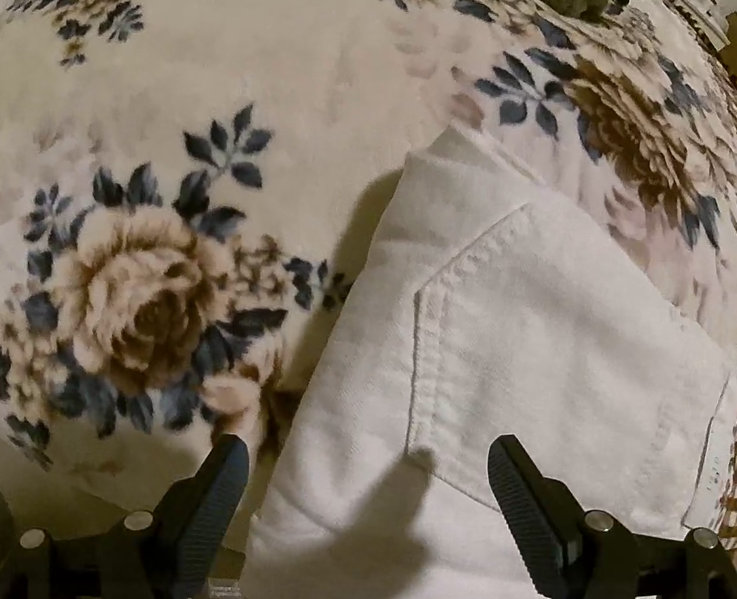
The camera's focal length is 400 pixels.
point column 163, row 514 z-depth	71 mm
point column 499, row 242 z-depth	155 mm
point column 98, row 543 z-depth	58 mm
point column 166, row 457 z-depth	176 mm
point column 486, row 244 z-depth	155 mm
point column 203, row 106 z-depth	203 mm
